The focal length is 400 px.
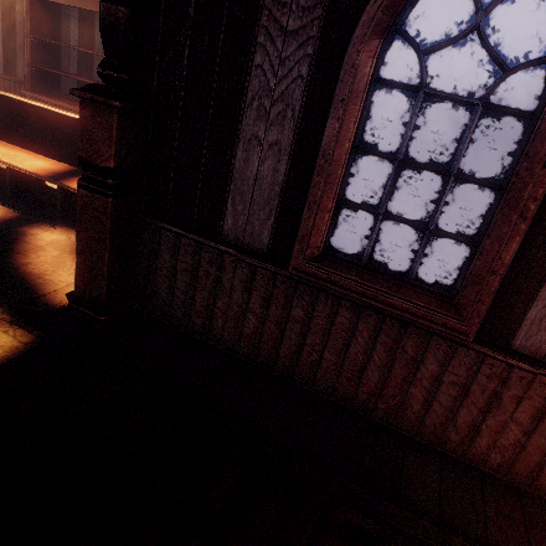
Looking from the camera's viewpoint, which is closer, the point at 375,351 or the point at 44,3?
the point at 375,351

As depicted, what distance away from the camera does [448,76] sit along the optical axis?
238 ft

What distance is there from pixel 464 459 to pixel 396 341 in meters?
0.93

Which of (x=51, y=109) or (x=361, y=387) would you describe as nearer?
(x=361, y=387)

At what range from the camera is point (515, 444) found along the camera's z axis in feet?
8.12

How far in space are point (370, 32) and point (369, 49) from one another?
0.07m

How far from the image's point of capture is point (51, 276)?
3571mm

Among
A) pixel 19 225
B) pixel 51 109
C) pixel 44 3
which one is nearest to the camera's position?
pixel 19 225

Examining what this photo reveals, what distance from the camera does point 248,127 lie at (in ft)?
8.28

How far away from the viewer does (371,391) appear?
275cm

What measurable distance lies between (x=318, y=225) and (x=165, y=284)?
4.52 ft

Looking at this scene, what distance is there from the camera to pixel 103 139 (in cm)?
245

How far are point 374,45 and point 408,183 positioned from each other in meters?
19.2

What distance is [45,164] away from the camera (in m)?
4.69

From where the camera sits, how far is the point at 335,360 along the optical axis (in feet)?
9.14

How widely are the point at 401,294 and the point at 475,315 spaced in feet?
1.40

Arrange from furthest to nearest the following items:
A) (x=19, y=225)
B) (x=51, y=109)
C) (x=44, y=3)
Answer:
1. (x=44, y=3)
2. (x=51, y=109)
3. (x=19, y=225)

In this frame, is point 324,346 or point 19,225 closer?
point 324,346

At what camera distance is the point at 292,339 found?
2871mm

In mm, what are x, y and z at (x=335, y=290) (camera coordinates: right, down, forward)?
(422, 116, 2614)

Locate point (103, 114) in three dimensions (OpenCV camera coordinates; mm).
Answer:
(-1014, -957, 2394)

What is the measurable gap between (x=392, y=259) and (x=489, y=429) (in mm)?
6553

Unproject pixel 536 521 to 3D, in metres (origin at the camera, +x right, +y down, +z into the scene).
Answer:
(1.56, 1.46, 2.35)
